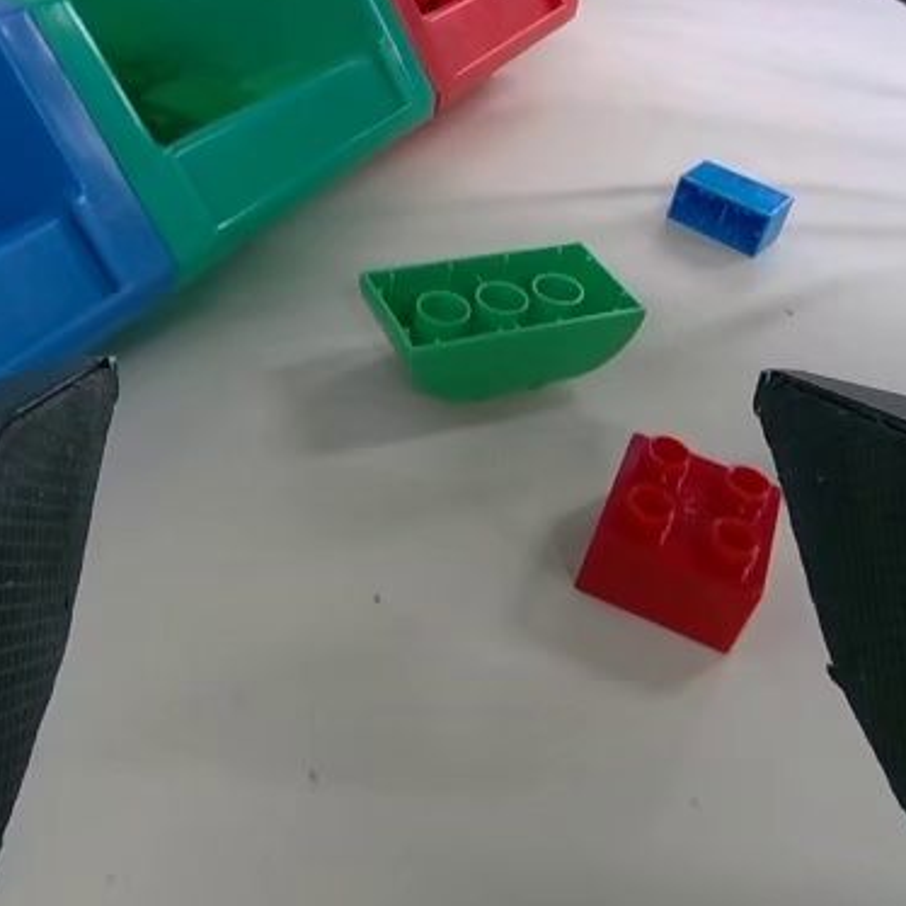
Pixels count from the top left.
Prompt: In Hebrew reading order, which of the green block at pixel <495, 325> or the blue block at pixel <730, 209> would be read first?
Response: The blue block.

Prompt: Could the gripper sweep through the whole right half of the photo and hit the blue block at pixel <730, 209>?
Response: Yes.

